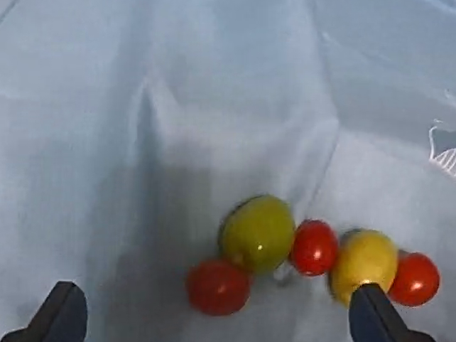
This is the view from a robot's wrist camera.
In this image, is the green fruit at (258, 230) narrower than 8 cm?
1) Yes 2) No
1

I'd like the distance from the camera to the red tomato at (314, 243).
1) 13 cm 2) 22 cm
2

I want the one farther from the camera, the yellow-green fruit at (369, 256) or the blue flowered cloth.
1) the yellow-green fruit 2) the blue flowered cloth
2

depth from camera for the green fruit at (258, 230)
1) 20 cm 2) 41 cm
1

